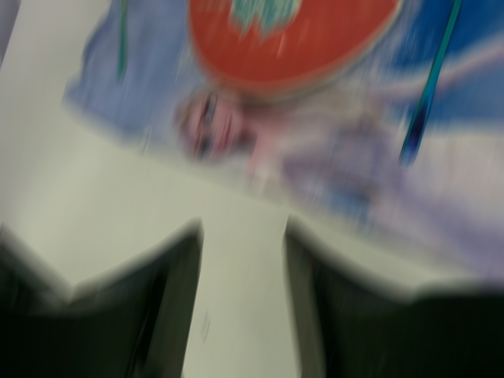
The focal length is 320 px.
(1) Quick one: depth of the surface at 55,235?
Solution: 17.0 inches
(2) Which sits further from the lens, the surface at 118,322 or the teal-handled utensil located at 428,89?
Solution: the teal-handled utensil located at 428,89
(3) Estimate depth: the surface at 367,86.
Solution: 9.9 inches
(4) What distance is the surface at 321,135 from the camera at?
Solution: 10.4 inches
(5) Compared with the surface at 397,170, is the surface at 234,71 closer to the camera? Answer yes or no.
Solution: no
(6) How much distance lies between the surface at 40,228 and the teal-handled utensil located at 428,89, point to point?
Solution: 19.6 inches
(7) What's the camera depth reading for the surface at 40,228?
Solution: 17.7 inches
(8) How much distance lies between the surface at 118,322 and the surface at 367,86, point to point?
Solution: 9.8 inches
